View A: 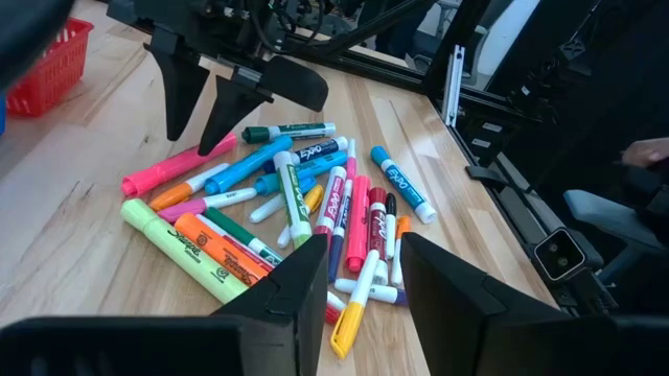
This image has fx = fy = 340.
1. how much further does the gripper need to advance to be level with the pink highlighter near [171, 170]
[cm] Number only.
18.1
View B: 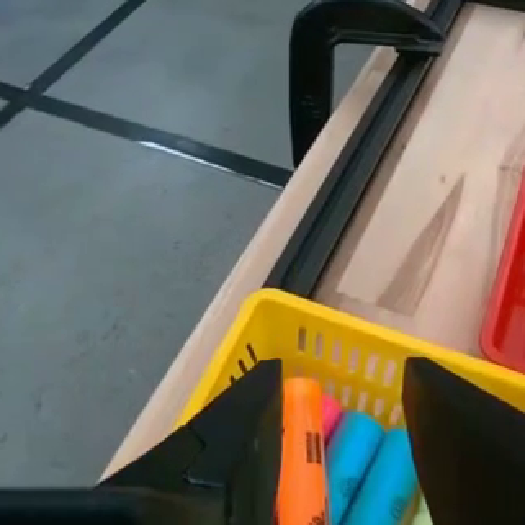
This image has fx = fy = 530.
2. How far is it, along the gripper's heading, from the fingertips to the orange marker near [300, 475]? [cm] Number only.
5.3
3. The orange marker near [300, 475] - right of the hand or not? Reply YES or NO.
NO
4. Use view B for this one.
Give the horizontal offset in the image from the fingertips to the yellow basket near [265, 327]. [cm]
2.3 to the left
